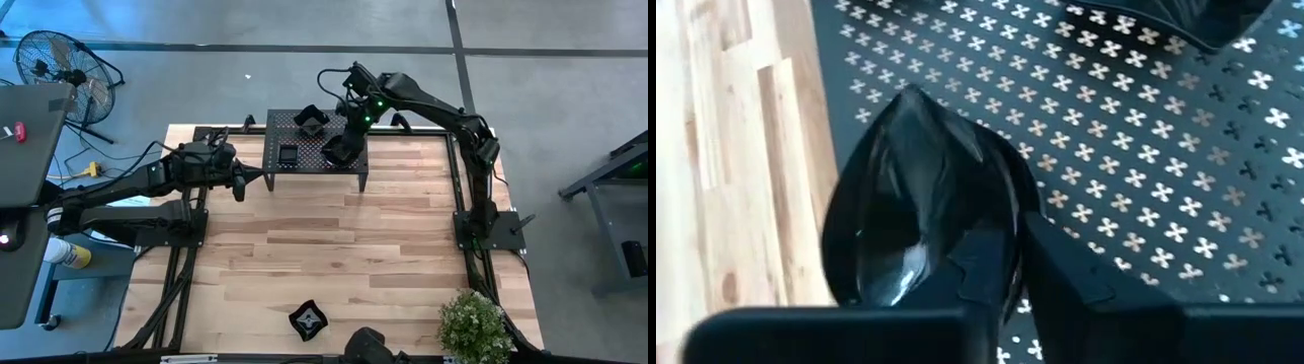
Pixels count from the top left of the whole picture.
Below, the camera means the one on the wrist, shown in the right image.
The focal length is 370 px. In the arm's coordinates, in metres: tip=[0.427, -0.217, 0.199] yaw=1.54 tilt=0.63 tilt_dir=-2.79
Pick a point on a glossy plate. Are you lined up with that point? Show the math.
Glossy plate: at (912, 212)
Where the gripper would land if lowered straight down: (1036, 231)
Offset right in the picture ≈ -0.038 m
Offset up in the picture ≈ 0.005 m
Picture right, in the arm's axes = (cos(yaw), sin(yaw)) = (cos(1.54), sin(1.54)) = (0.031, 1.000)
Picture up, in the arm's axes = (-sin(yaw), cos(yaw)) = (-1.000, 0.031)
Move = offset right · picture right + offset up · picture up = -0.038 · (0.031, 1.000) + 0.005 · (-1.000, 0.031) = (-0.006, -0.038) m
Goal = tip + move = (0.427, -0.217) + (-0.006, -0.038) = (0.421, -0.255) m
Distance to move = √((-0.006)² + (-0.038)²) = 0.038 m
Lined up (within 0.02 m)? 0.038 ≥ 0.02, so no
